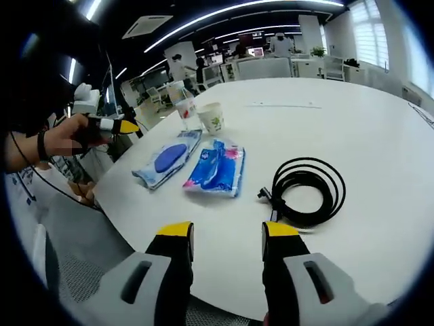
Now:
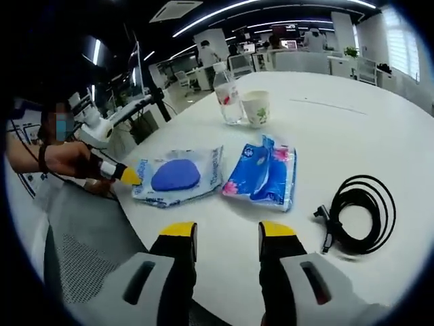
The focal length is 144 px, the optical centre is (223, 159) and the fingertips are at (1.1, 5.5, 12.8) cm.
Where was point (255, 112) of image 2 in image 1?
[210, 121]
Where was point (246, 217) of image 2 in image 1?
[203, 205]
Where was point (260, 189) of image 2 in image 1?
[209, 181]
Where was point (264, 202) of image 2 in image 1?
[214, 191]
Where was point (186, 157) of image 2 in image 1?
[155, 166]
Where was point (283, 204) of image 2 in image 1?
[231, 191]
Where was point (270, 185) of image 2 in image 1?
[220, 177]
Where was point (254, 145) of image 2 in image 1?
[209, 149]
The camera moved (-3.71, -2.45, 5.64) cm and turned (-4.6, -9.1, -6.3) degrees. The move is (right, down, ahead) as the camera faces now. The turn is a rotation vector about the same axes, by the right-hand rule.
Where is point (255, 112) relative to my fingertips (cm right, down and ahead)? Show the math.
Same point in image 1: (210, 121)
Lens distortion: too large to triangulate
Estimated depth ≈ 31.3 cm
Right of the camera ≈ 7.5 cm
Down from the camera ≈ -10.8 cm
From the fingertips = (right, down, depth) - fingertips = (7.5, -10.8, 31.3) - (1.1, 5.5, 12.8) = (6.4, -16.3, 18.5) cm
Between the fingers? no
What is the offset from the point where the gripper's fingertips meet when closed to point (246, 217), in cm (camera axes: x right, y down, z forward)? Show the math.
Same point in image 1: (203, 205)
Lens distortion: too large to triangulate
Estimated depth ≈ 18.8 cm
Right of the camera ≈ 3.2 cm
Down from the camera ≈ 8.2 cm
From the fingertips = (right, down, depth) - fingertips = (3.2, 8.2, 18.8) - (1.1, 5.5, 12.8) = (2.1, 2.7, 6.0) cm
Between the fingers? no
